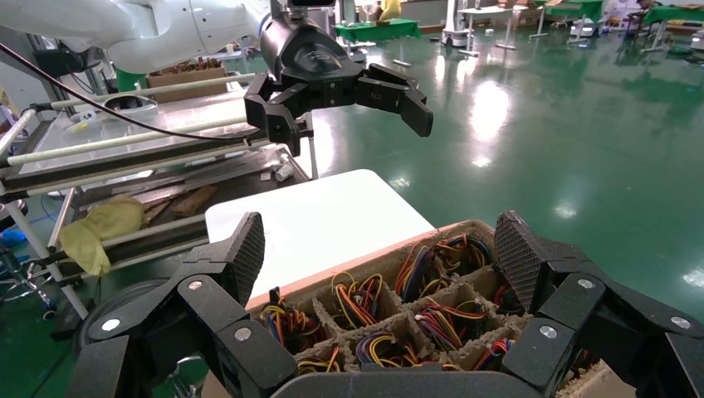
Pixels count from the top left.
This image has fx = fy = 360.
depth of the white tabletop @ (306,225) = 1.02 meters
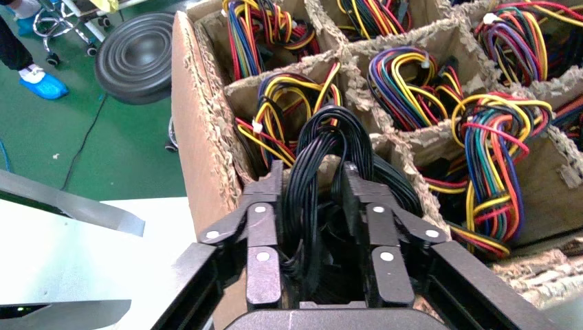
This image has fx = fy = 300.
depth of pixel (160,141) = 1.49 meters
